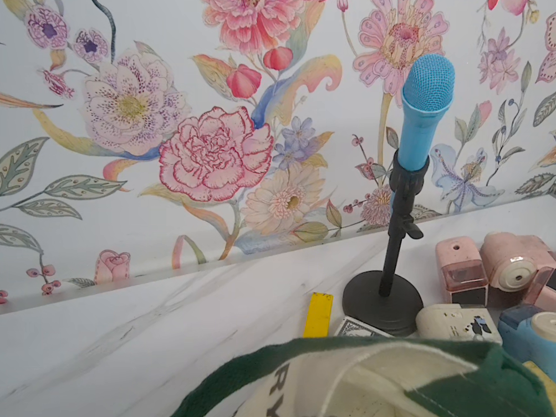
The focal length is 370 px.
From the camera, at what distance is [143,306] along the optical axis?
1.674 feet

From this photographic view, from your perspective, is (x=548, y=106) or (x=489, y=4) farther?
(x=548, y=106)

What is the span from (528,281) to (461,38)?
0.346m

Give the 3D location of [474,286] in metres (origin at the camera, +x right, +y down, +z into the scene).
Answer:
(0.254, 0.094, 0.448)

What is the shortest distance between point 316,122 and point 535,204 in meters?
0.512

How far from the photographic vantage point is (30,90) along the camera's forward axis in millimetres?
442

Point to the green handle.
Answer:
[472, 384]

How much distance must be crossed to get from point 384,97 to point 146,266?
0.428 meters

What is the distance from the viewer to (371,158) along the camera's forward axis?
0.601 metres

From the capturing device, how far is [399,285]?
19.59 inches

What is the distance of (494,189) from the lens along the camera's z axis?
0.723 metres

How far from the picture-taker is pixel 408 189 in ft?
1.333

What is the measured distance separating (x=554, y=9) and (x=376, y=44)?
0.320 meters

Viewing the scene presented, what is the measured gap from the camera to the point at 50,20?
16.42 inches

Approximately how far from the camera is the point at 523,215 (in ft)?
2.221

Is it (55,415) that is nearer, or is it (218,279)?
(55,415)

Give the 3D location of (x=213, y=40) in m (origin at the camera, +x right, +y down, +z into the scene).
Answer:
(-0.072, -0.183, 0.463)
